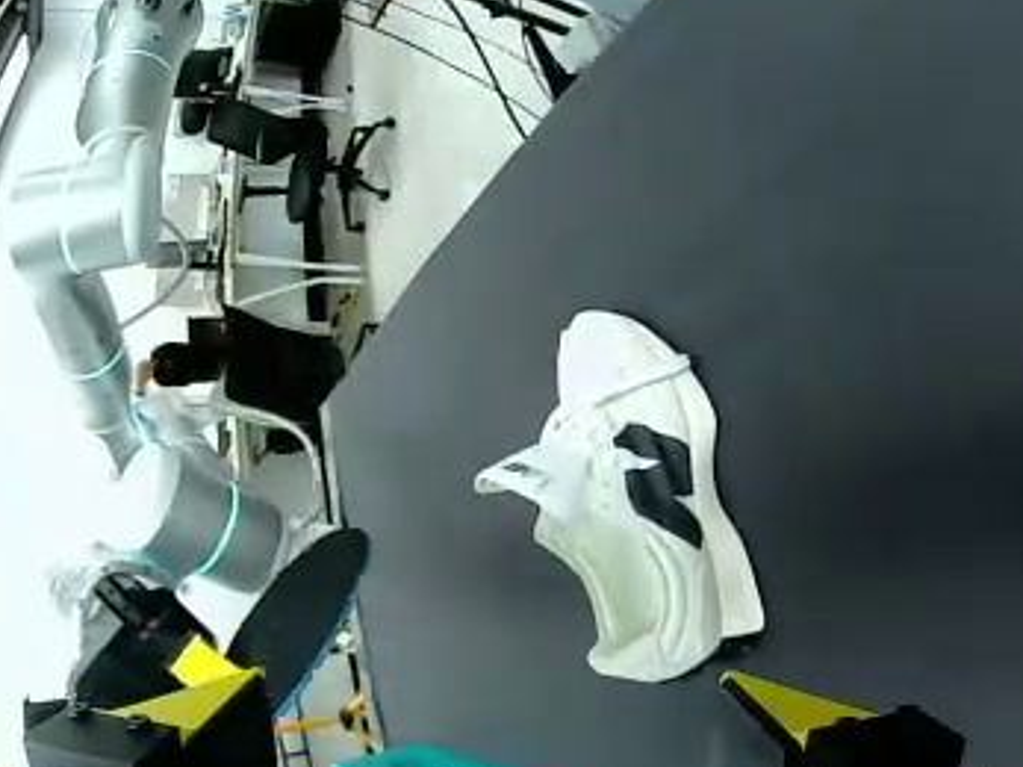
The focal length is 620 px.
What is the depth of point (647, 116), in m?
0.474
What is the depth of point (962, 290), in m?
0.271
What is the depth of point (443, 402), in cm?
81.7
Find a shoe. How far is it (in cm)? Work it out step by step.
Position in the image: (614, 476)
Endpoints: (549, 551), (714, 443)
Apparent size = √((714 - 549)² + (551 - 443)²) = 197 px
Real size ≈ 14.3 cm
Depth = focal length × real size / apparent size = 620 × 14.3 / 197 = 45.0 cm
